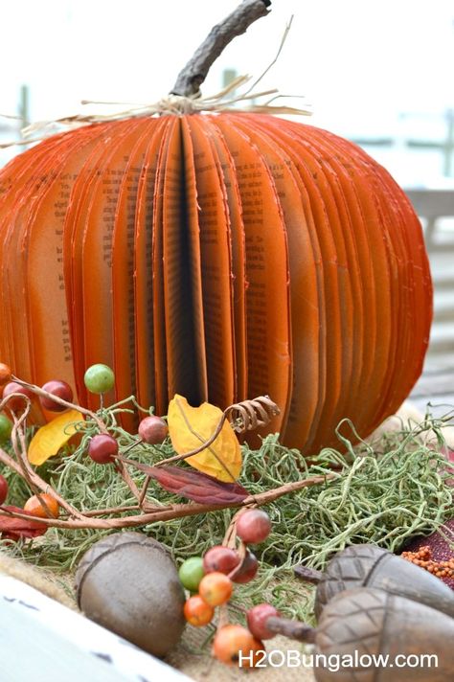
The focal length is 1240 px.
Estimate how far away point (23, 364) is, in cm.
64.7
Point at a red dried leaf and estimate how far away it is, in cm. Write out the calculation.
Location: (195, 485)
Edges: (134, 465), (244, 498)
Size in pixels = sqrt((244 - 134)**2 + (498 - 465)**2) = 115 px
True size ~ 4.6 cm
Distance = focal length * true size / size in pixels = 1240 * 4.6 / 115 = 49.6 cm
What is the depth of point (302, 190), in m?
0.609
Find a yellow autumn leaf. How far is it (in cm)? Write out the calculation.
Location: (200, 432)
Edges: (170, 400), (237, 478)
Size in pixels = sqrt((237 - 170)**2 + (478 - 400)**2) = 103 px
True size ~ 4.3 cm
Distance = focal length * true size / size in pixels = 1240 * 4.3 / 103 = 51.8 cm
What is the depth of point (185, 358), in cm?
63.4
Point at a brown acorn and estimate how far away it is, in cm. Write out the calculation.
Location: (132, 591)
Edges: (96, 543), (174, 645)
Size in pixels = sqrt((174 - 96)**2 + (645 - 543)**2) = 128 px
True size ~ 4.8 cm
Distance = focal length * true size / size in pixels = 1240 * 4.8 / 128 = 46.5 cm
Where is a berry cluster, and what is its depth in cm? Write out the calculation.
Location: (221, 591)
Edges: (229, 664), (240, 512)
Size in pixels = sqrt((240 - 229)**2 + (664 - 512)**2) = 152 px
True size ~ 5.4 cm
Distance = focal length * true size / size in pixels = 1240 * 5.4 / 152 = 44.1 cm
